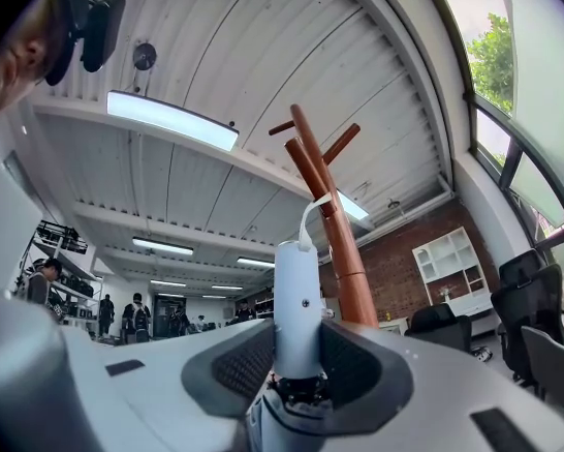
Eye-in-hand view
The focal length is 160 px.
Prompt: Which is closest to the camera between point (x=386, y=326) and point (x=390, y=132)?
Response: Point (x=390, y=132).

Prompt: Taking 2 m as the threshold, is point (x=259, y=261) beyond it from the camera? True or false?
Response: True.

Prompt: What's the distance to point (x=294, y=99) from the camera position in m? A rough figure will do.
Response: 1.3 m.

